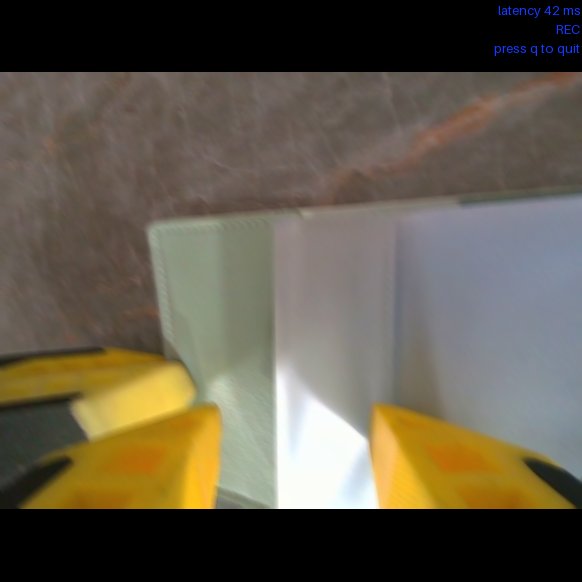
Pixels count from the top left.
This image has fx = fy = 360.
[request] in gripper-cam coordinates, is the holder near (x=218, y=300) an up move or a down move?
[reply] Camera frame says up.
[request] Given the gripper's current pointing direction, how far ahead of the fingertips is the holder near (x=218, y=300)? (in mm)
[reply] About 42 millimeters along the axis.
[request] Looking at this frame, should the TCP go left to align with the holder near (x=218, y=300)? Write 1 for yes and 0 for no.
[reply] 1
